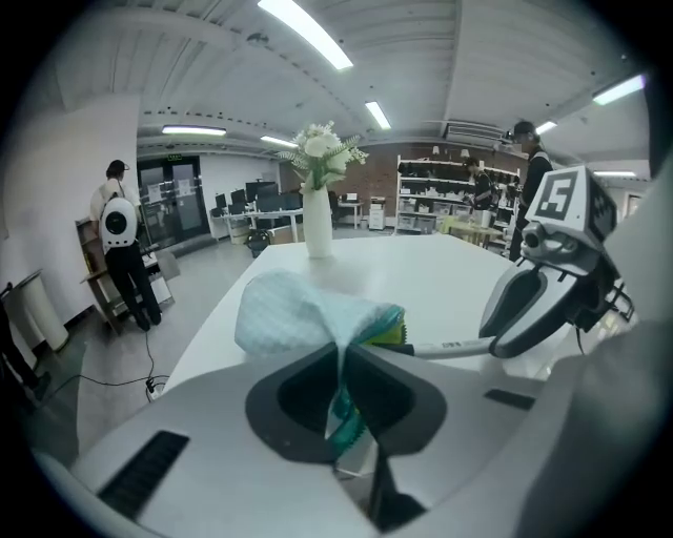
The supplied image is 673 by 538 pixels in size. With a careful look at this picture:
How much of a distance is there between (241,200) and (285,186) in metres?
2.507

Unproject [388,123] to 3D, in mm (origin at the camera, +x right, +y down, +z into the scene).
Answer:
(975, -2912, 2458)

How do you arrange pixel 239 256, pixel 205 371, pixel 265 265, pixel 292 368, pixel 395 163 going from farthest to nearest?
pixel 395 163, pixel 239 256, pixel 265 265, pixel 205 371, pixel 292 368

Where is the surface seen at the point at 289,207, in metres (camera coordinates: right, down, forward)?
(-0.832, -1.011, 2.480)

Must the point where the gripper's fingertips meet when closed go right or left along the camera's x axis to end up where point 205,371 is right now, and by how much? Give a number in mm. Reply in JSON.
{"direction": "left", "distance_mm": 162}

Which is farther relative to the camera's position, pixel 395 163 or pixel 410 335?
pixel 395 163

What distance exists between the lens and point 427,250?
1.524 ft

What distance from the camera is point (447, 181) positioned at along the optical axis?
300.6cm

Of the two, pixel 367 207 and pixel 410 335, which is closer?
pixel 410 335

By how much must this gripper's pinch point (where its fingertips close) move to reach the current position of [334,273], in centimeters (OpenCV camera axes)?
(-1.9, -4.1, 23.4)

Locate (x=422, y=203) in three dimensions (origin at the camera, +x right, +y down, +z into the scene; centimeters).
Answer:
(199.5, -158.0, 345.4)

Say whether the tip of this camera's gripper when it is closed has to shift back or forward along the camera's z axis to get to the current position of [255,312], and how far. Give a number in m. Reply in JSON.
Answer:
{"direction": "forward", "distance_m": 0.037}

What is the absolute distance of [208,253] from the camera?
2.968m

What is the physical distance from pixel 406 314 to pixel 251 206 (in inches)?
136.41

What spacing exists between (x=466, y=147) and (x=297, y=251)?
481.6 centimetres

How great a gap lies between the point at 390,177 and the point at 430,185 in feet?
3.666

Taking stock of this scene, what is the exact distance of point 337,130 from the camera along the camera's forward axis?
10.964 ft

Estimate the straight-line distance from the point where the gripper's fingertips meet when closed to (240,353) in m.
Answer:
0.147

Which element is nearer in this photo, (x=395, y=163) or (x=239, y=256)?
(x=239, y=256)

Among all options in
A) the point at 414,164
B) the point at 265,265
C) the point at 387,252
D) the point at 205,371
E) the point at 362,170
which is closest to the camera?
the point at 205,371

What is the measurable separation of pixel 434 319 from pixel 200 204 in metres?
5.335

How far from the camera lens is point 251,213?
2.703 metres

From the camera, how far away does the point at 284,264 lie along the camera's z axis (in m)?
0.404

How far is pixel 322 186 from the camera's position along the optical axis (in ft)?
1.177

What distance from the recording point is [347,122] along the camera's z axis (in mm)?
2937

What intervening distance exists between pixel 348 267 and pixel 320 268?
0.067 m

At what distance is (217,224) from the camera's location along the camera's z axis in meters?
3.781
